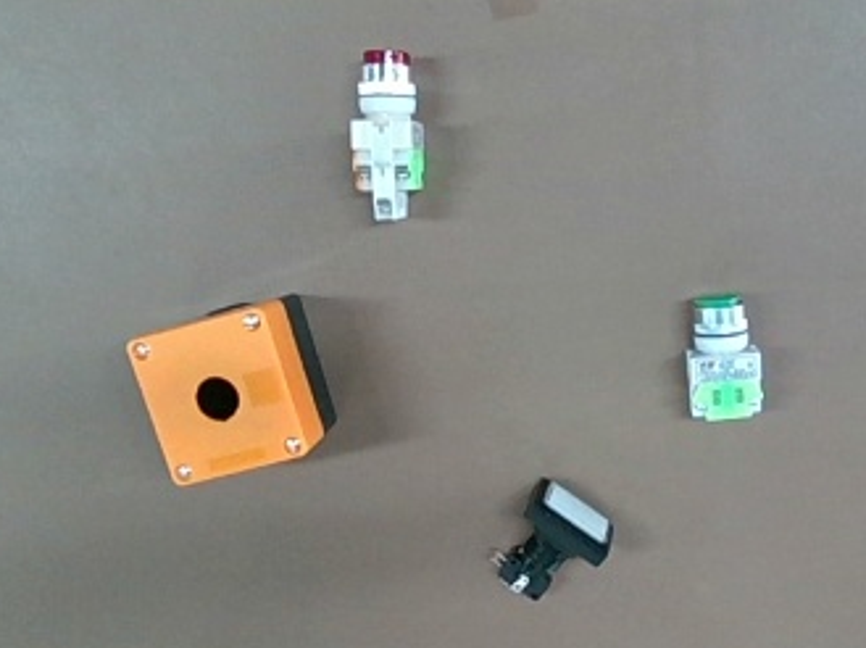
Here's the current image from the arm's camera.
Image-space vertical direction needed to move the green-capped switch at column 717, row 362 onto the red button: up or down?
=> up
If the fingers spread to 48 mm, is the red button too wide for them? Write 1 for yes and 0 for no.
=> 0
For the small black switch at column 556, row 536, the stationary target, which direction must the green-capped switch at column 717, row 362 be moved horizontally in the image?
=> left
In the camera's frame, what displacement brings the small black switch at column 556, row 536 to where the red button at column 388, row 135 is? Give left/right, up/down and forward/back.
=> left by 82 mm / up by 204 mm / back by 46 mm
